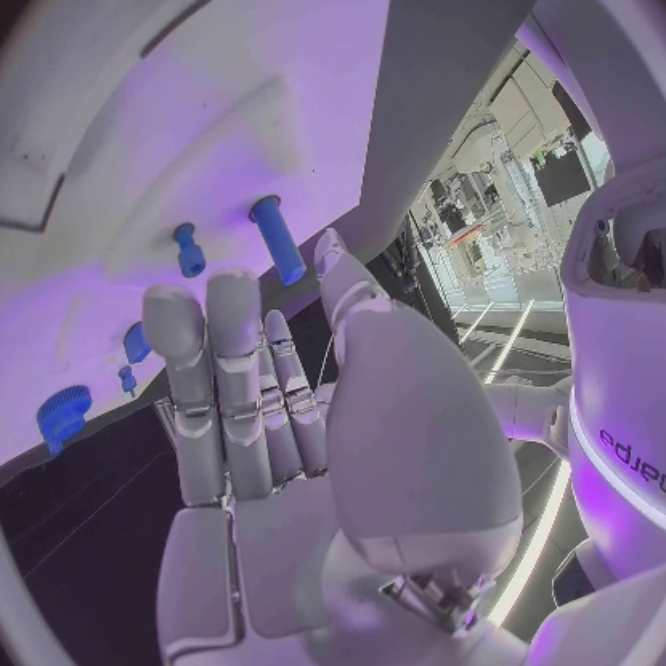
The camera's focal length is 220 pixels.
The camera sees pixel (236, 142) at a depth of 7.5 cm.
Comparing pixel (443, 194) with pixel (350, 111), the nearer to the camera is pixel (350, 111).
In this image, pixel (464, 145) is behind pixel (265, 170) by roughly 151.8 cm.
Judging by eye, pixel (339, 193) is 17.7 cm from the camera.
A string stretched from pixel (265, 170) to pixel (385, 167) would measure 13.1 cm.
